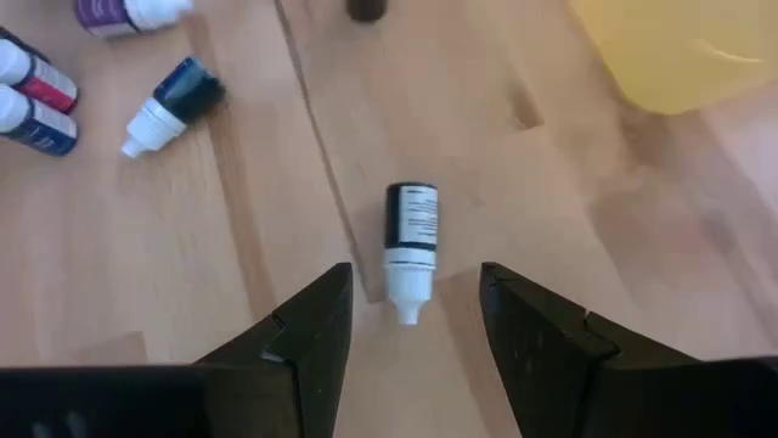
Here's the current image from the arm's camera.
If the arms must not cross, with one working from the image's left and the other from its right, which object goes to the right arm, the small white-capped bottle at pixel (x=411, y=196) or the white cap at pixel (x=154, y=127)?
The small white-capped bottle
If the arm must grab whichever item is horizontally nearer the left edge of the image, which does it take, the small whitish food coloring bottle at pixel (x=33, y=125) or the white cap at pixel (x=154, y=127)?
The small whitish food coloring bottle
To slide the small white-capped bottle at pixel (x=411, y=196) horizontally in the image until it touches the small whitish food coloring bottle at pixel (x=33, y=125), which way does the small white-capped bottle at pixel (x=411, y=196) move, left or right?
Left
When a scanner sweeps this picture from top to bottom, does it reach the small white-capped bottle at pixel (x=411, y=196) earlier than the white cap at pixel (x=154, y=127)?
No
